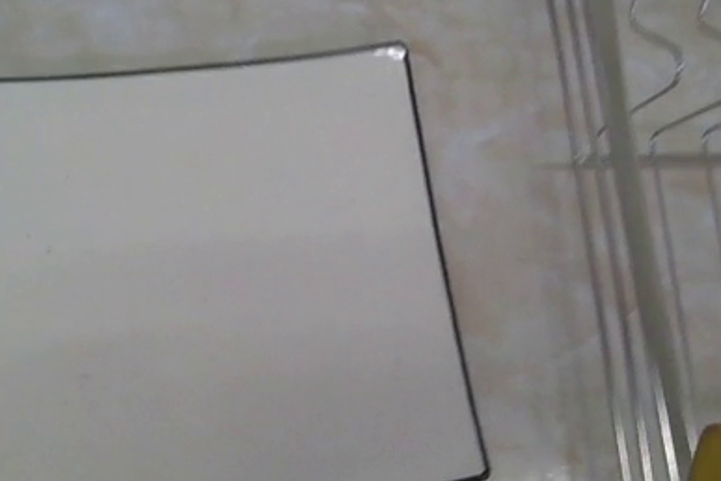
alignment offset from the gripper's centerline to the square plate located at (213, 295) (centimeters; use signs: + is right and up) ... [-5.4, -12.8]
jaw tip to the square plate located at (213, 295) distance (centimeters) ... 26.4
